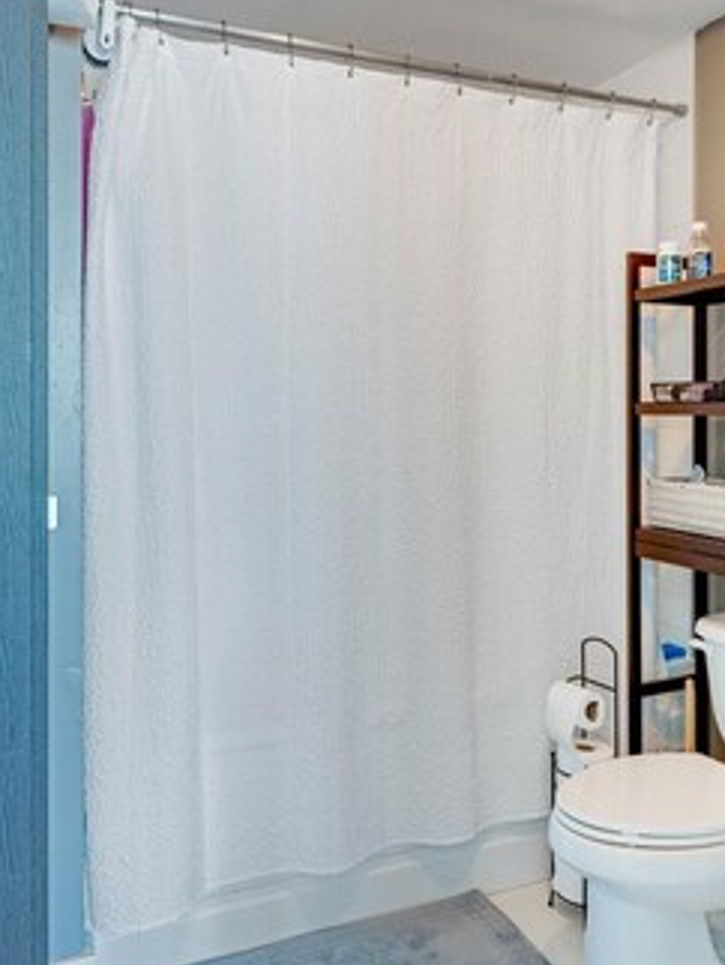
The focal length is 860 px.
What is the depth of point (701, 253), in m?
2.08
